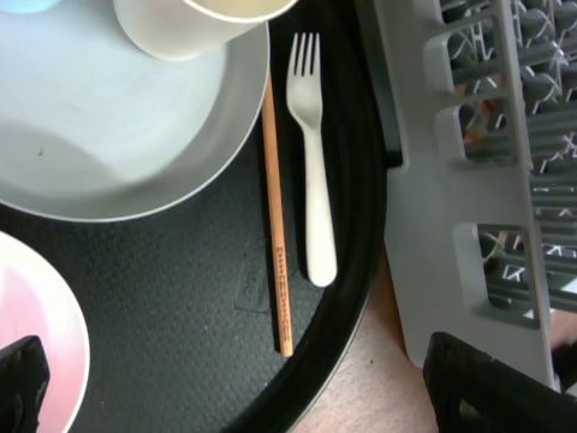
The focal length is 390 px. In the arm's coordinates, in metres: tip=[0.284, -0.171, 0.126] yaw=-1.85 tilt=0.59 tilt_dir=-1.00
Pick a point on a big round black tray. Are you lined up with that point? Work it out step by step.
Big round black tray: at (167, 272)
Going straight down, the gripper lands at: (140, 270)
Gap right in the picture ≈ 0.015 m
Gap up in the picture ≈ -0.002 m
Picture right, in the arm's axes = (cos(yaw), sin(yaw)) = (cos(-1.85), sin(-1.85)) = (-0.276, -0.961)
Picture up, in the arm's axes = (-sin(yaw), cos(yaw)) = (0.961, -0.276)
Move = gap right × picture right + gap up × picture up = 0.015 × (-0.276, -0.961) + (-0.002) × (0.961, -0.276) = (-0.006, -0.014) m
New position = tip + move = (0.284, -0.171) + (-0.006, -0.014) = (0.278, -0.185) m
Distance to move = √((-0.006)² + (-0.014)²) = 0.015 m
Lined up (within 0.02 m)? 0.015 < 0.02, so yes
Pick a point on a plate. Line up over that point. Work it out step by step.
Plate: at (84, 130)
Going straight down, the gripper lands at: (140, 270)
Gap right in the picture ≈ -0.030 m
Gap up in the picture ≈ 0.075 m
Picture right, in the arm's axes = (cos(yaw), sin(yaw)) = (cos(-1.85), sin(-1.85)) = (-0.276, -0.961)
Picture up, in the arm's axes = (-sin(yaw), cos(yaw)) = (0.961, -0.276)
Move = gap right × picture right + gap up × picture up = -0.030 × (-0.276, -0.961) + 0.075 × (0.961, -0.276) = (0.080, 0.008) m
New position = tip + move = (0.284, -0.171) + (0.080, 0.008) = (0.364, -0.163) m
Distance to move = √(0.080² + 0.008²) = 0.080 m
Lined up to begin with (within 0.02 m)? 0.080 ≥ 0.02, so no
